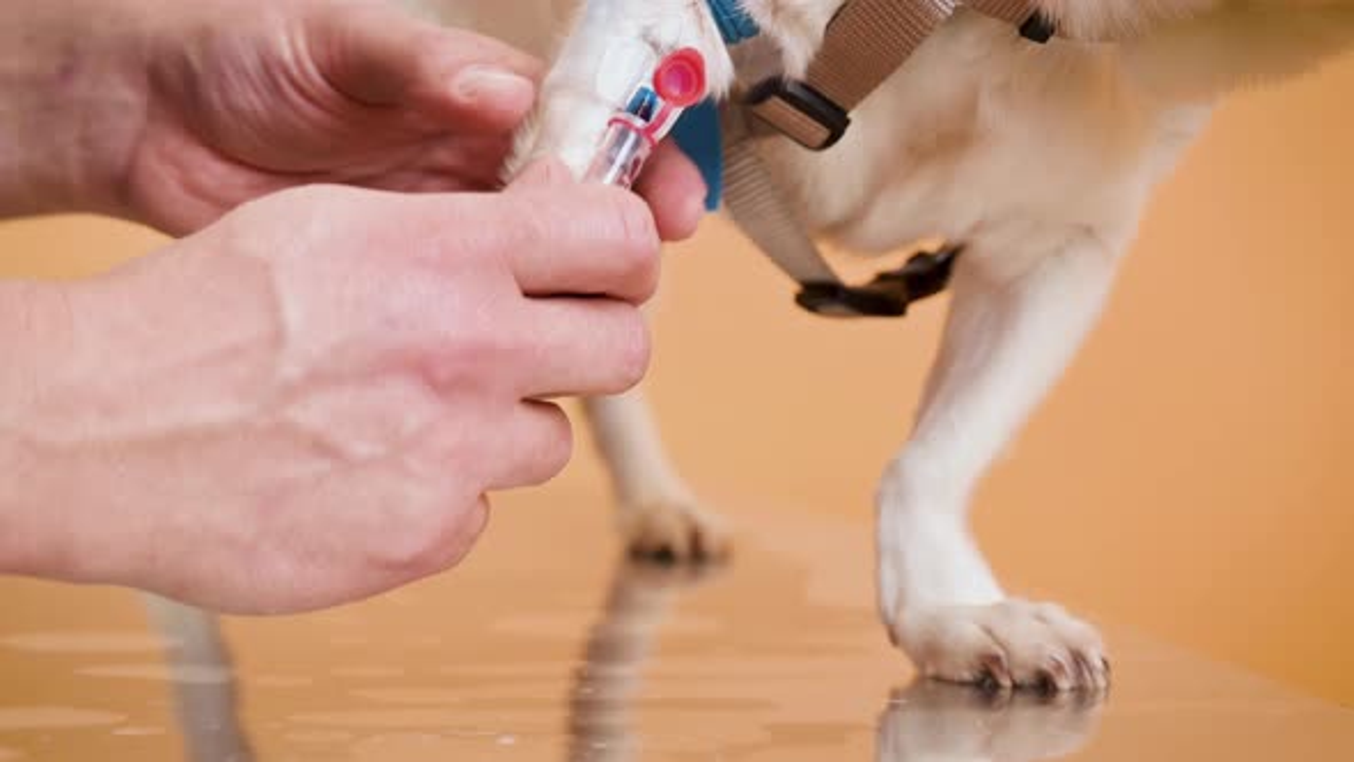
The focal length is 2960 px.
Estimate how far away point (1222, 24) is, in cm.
85.5
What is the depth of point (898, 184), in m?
0.913
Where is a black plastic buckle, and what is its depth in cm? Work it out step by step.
Pixel: (882, 288)
Opposite edges: (804, 308), (953, 269)
Span in the image = √((953 − 804)² + (308 − 269)²) = 154 px
True span ≈ 5.0 cm
Depth = focal length × true span ÷ span in the image = 2960 × 5.0 ÷ 154 = 96.1 cm
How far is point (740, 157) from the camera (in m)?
0.893
